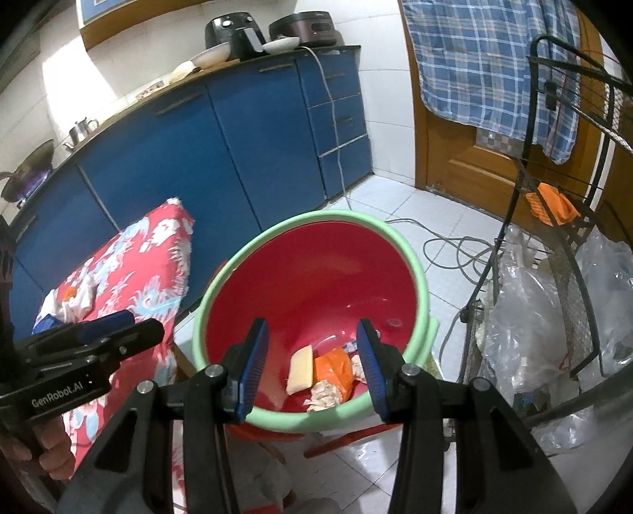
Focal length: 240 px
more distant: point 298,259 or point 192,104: Point 192,104
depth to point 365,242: 11.3 inches
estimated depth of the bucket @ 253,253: 12.2 inches
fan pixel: Not in frame
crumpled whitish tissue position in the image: 325,395
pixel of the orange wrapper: 332,370
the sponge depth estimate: 15.2 inches
